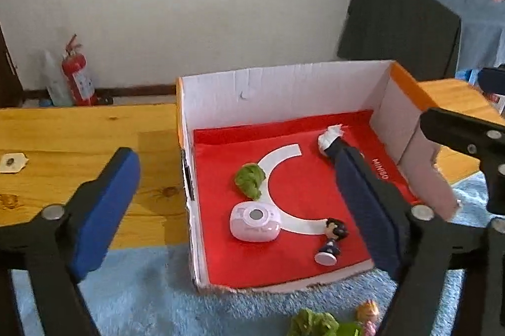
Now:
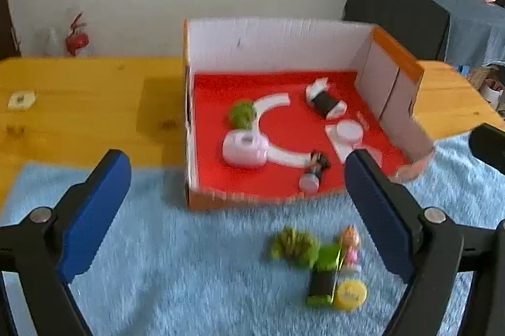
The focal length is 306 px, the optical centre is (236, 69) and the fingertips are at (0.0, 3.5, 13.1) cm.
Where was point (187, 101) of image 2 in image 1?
[186, 174]
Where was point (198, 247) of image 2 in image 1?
[210, 332]
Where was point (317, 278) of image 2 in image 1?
out of view
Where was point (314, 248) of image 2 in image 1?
[331, 329]
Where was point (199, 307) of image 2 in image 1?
out of view
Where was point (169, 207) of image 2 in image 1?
[177, 292]
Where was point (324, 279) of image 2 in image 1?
out of view
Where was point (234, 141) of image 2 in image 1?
[242, 217]
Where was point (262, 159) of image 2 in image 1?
[274, 233]
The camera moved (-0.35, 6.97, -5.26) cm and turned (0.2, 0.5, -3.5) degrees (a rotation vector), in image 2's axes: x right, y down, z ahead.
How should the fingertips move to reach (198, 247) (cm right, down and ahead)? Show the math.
Same point in image 1: (210, 332)
Lens distortion: too large to triangulate
Depth by eye ≈ 24.9 cm
Right of the camera ≈ -3.6 cm
Down from the camera ≈ 16.6 cm
Offset = (right, down, depth) - fingertips = (-3.6, 16.6, 24.9) - (0.0, 3.5, 13.1) = (-3.6, 13.1, 11.8) cm
Is that point where the fingertips would close? no
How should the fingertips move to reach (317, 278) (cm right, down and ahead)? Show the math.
Same point in image 1: out of view, so can't triangulate
Depth by eye ≈ 21.7 cm
Right of the camera ≈ 7.1 cm
Down from the camera ≈ 18.6 cm
Offset = (right, down, depth) - fingertips = (7.1, 18.6, 21.7) - (0.0, 3.5, 13.1) = (7.1, 15.1, 8.6) cm
Is that point where the fingertips would close? no
